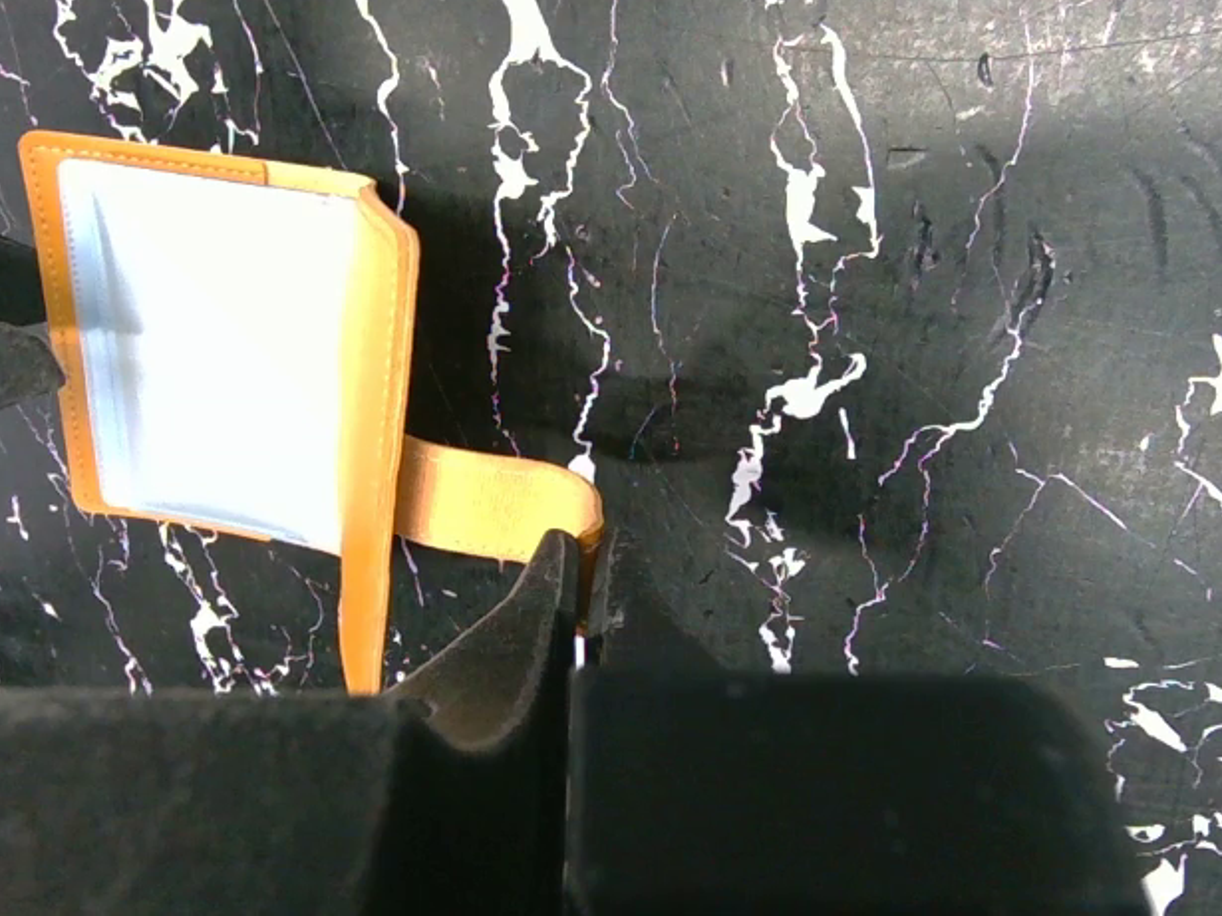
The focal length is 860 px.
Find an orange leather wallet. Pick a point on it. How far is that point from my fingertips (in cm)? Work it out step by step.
Where the fingertips would meet: at (591, 550), depth ≈ 14.9 cm
Orange leather wallet: at (229, 265), depth ≈ 20.6 cm
Ahead = object depth − fingertip depth = 20.6 − 14.9 = 5.7 cm
Right of the fingertips ≈ -9.0 cm
Down from the fingertips ≈ -6.2 cm
Total distance = √(ahead² + right² + down²) = √(5.7² + (-9.0)² + (-6.2)²) = 12.3 cm
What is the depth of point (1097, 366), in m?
0.164
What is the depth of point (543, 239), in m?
0.194
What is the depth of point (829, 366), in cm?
18.1
